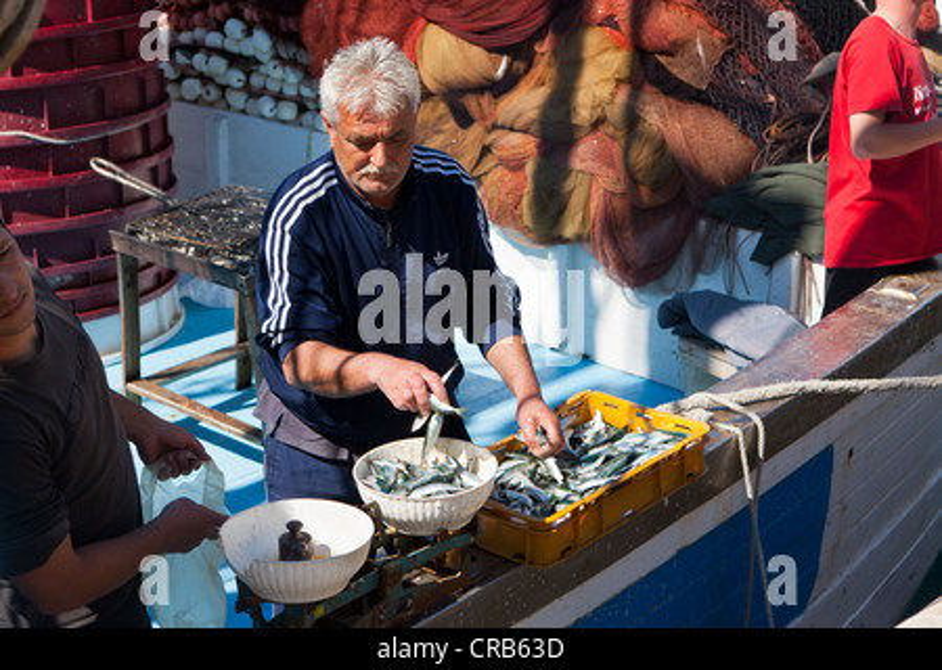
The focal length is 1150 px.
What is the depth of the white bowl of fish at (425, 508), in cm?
274.0
